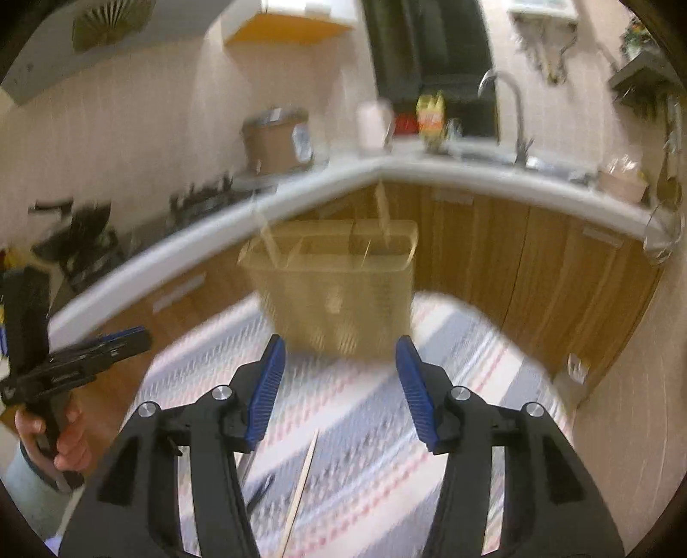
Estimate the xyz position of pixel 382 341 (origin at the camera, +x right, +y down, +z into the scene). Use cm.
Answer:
(4.7, 7.2, 29.7)

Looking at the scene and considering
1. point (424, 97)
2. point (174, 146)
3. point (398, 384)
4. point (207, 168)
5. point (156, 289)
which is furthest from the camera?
point (424, 97)

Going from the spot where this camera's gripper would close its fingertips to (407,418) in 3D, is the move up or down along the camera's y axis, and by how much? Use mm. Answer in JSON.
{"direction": "down", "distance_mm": 111}

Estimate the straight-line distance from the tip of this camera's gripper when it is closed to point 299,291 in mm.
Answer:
160

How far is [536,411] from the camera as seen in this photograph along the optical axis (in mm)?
61

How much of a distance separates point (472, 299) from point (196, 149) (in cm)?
125.9

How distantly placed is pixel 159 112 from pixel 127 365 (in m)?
0.937

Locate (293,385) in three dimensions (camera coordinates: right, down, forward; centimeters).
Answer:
(-6.0, 13.1, 30.6)

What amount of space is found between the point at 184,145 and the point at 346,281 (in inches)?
41.13

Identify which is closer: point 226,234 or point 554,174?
point 226,234

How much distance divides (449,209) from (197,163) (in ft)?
3.296

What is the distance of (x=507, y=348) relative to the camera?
0.936 ft

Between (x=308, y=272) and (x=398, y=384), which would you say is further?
(x=398, y=384)

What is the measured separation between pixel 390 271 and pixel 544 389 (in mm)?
240

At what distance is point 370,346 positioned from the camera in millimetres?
307

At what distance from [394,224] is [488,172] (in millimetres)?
424

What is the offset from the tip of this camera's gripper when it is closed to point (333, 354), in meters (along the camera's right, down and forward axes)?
(-0.012, 0.061, 0.206)

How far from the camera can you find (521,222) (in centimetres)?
63.7

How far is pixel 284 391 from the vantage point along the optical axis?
30.0cm

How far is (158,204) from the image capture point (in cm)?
85.3

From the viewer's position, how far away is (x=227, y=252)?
576 mm

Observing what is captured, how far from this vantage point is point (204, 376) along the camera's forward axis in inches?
13.00

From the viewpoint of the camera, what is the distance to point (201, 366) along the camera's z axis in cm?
34.6

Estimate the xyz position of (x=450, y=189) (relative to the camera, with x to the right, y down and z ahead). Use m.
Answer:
(0.342, -0.283, 0.752)

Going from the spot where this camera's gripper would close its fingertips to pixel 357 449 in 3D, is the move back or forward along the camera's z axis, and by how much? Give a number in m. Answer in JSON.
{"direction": "forward", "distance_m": 0.100}

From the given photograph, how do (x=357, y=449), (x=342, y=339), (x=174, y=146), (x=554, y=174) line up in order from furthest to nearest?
(x=174, y=146) → (x=554, y=174) → (x=342, y=339) → (x=357, y=449)
